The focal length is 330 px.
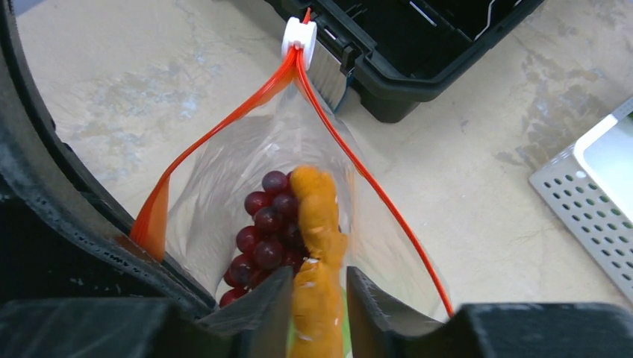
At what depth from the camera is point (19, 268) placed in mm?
70

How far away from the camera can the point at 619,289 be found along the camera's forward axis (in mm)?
349

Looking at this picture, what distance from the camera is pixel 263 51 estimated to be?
0.398 meters

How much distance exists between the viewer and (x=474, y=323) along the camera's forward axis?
32 mm

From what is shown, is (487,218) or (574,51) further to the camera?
(574,51)

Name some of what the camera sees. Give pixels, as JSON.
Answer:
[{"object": "white slider", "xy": [299, 33]}, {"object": "bag", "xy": [216, 190]}]

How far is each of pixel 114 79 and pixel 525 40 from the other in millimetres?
523

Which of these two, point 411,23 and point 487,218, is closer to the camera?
point 487,218

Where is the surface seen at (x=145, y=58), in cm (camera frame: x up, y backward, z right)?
(15.0, -38.6, -21.3)

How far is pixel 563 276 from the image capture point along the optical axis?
1.153ft

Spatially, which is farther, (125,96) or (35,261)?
(125,96)

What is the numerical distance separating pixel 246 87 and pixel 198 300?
31.6cm

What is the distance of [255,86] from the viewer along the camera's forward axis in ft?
1.265

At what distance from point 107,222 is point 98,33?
425 mm

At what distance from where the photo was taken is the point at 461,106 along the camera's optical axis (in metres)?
0.397

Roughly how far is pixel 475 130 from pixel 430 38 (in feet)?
0.432

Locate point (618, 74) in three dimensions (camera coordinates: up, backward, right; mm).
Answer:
(145, -425, 393)

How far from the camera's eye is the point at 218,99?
0.378m
